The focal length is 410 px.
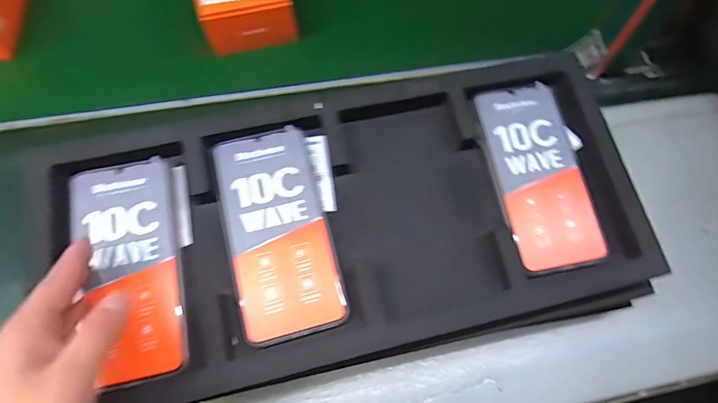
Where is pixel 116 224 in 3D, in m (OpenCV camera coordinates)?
(-0.188, 0.019, 0.340)

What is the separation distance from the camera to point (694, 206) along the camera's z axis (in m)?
0.455

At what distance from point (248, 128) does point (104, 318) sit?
0.617 feet

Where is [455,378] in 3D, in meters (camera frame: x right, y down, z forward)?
(0.091, 0.166, 0.373)

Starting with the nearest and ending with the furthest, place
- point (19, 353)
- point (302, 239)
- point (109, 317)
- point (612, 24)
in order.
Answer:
point (19, 353) < point (109, 317) < point (302, 239) < point (612, 24)

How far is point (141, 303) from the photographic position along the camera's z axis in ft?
1.041

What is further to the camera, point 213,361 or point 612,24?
point 612,24

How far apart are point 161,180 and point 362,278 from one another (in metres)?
0.184

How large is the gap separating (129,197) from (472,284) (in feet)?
0.942

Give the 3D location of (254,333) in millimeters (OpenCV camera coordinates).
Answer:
(-76, 99, 310)

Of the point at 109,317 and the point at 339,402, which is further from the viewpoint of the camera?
the point at 339,402

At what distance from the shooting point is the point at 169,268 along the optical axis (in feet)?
1.075

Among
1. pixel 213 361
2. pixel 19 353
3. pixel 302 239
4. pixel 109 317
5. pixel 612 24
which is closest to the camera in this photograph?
pixel 19 353

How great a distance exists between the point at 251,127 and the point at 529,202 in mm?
250

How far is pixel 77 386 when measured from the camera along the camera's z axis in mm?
215

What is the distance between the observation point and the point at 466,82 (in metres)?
0.367

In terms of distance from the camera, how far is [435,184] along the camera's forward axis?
14.27 inches

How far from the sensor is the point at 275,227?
0.339 m

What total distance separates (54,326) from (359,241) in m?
0.208

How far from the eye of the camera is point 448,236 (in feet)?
1.131

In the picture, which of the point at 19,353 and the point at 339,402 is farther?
the point at 339,402

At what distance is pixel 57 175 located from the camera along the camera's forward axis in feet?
1.143
